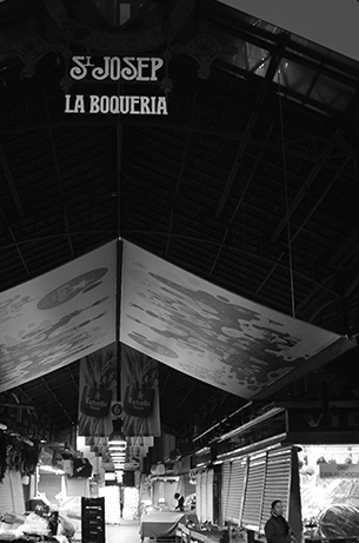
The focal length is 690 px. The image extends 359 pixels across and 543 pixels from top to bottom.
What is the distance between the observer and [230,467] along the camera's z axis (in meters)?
19.6

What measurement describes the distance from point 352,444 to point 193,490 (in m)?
21.5

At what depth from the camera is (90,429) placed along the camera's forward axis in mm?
16629

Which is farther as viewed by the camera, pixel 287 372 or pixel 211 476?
pixel 211 476

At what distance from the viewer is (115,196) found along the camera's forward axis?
1444 centimetres

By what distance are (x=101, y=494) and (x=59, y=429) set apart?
12134 millimetres

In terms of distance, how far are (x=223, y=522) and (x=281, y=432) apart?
769 centimetres

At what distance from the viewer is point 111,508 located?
42909 mm

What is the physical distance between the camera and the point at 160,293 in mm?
9892

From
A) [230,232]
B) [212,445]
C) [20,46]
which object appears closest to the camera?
[20,46]

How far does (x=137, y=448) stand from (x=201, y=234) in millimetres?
11183

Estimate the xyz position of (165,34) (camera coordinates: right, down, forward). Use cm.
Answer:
(-14, -237, 679)

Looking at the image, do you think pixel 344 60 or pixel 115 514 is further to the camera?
pixel 115 514

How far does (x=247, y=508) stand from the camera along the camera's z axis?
15893 mm

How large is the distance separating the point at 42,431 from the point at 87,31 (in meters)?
22.4

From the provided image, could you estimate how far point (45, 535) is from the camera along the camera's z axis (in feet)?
45.3

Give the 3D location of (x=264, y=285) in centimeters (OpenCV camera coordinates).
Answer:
(202, 33, 1665)

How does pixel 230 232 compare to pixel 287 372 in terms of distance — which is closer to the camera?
pixel 287 372

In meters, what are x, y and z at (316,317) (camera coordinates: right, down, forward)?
(3.05, 1.02, 15.69)

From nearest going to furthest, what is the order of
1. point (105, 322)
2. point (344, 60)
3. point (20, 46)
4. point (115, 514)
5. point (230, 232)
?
point (20, 46)
point (344, 60)
point (105, 322)
point (230, 232)
point (115, 514)

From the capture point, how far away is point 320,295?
1546 centimetres

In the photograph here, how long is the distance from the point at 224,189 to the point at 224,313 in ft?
15.1

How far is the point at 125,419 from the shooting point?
54.3ft
